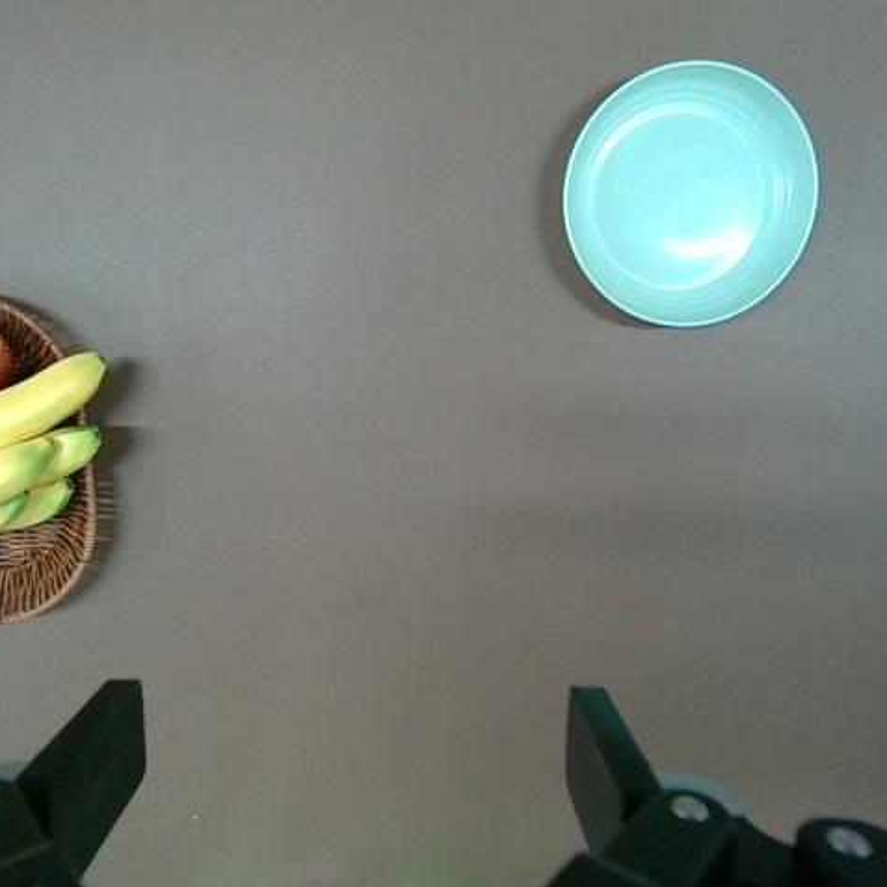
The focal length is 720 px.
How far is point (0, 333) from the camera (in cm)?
57.2
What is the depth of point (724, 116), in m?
0.562
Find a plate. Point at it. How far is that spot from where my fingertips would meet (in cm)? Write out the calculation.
Where the fingertips would meet: pixel (356, 726), depth ≈ 16.4 cm
Plate: pixel (690, 172), depth ≈ 57.1 cm
Forward = object depth - fingertip depth = 57.1 - 16.4 = 40.7 cm
Right of the fingertips ≈ 24.1 cm
Down from the fingertips ≈ -28.7 cm
Distance = sqrt(forward^2 + right^2 + down^2) = sqrt(40.7^2 + 24.1^2 + (-28.7)^2) = 55.3 cm
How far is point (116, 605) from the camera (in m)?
0.639
